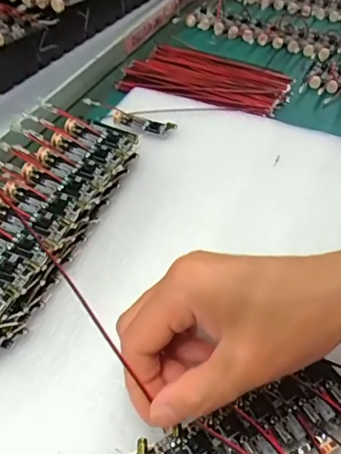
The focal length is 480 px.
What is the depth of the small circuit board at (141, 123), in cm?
35.2
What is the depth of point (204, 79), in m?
0.412
